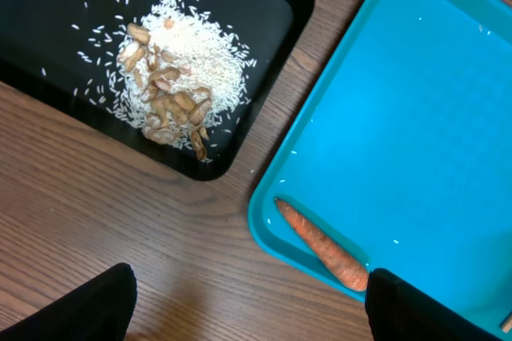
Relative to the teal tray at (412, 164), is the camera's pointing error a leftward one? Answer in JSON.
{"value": "yes"}

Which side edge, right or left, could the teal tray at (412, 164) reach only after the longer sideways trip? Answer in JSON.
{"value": "left"}

